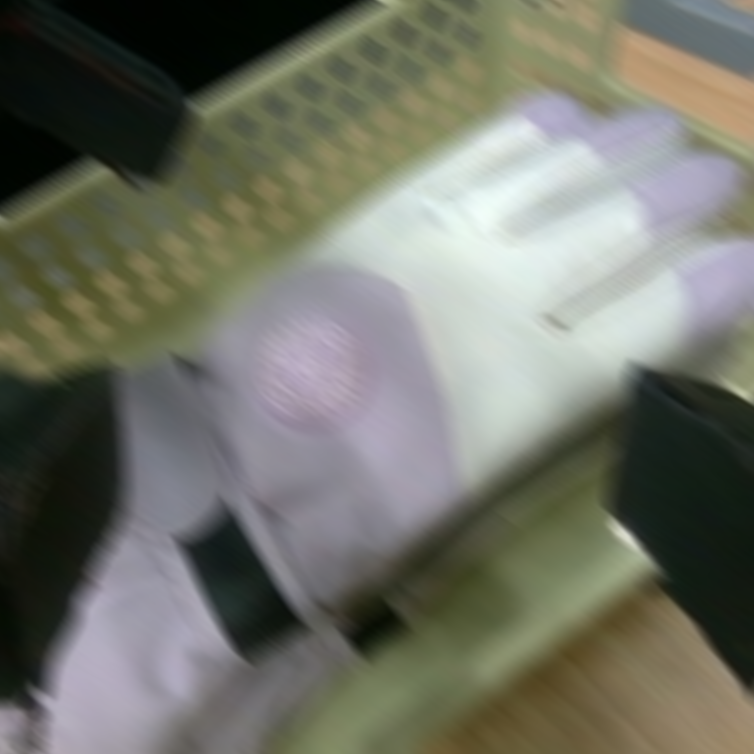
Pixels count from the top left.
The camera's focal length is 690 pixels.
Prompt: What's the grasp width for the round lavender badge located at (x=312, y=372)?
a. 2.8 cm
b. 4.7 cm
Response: a

